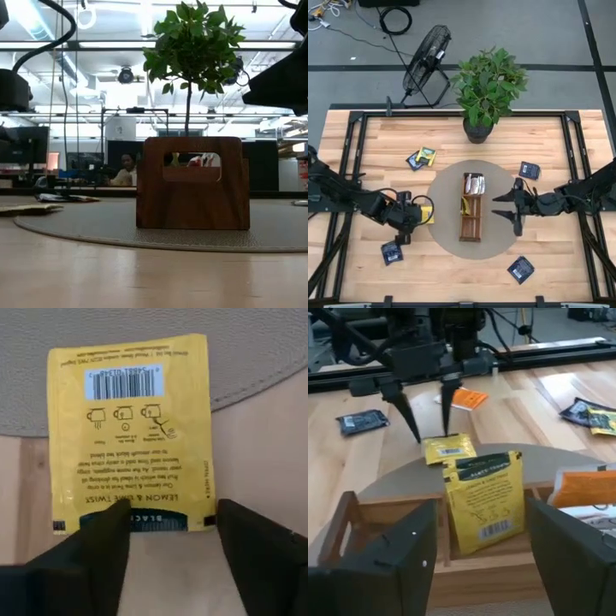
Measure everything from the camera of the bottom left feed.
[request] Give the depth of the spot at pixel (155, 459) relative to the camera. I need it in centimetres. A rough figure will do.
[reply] 10 cm
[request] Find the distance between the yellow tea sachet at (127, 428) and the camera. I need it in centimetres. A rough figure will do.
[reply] 10 cm
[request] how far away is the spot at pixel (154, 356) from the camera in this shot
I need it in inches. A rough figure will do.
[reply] 4 in
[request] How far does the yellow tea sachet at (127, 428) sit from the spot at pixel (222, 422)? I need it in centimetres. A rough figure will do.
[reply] 4 cm
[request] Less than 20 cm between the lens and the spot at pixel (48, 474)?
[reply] yes
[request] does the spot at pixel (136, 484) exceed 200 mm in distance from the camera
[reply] no
